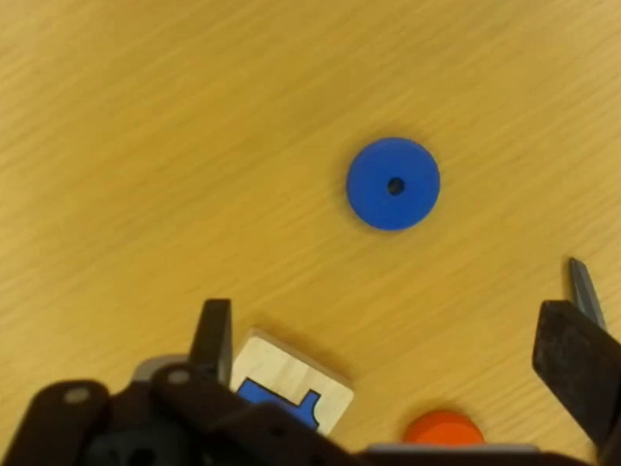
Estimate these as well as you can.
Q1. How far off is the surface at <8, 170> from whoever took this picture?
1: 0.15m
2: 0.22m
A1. 2

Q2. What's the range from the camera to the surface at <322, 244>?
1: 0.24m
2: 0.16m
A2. 1

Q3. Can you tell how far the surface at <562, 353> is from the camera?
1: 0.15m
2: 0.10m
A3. 1

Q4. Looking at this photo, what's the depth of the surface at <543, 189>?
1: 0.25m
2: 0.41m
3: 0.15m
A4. 1

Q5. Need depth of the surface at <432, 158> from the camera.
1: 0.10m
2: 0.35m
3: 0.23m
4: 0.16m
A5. 3

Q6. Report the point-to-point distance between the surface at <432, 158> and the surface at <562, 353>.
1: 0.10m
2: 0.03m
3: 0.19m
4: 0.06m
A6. 1

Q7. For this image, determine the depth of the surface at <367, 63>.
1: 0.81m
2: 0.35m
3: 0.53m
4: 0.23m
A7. 4

